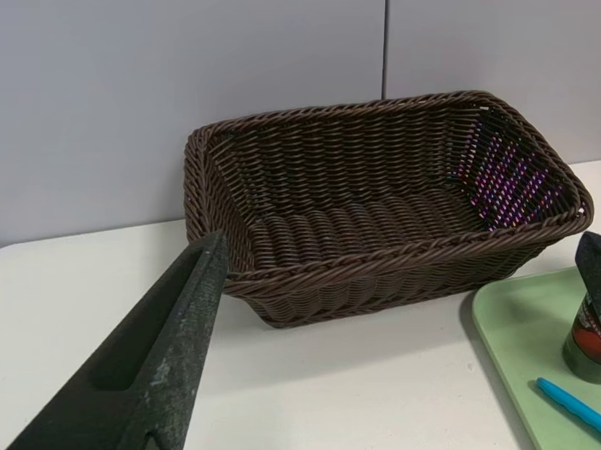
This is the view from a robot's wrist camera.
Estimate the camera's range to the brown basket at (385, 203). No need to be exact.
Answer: 48 centimeters
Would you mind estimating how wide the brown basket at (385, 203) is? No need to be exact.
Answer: 19 centimeters
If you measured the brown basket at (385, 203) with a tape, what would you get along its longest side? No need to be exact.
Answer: 30 centimeters
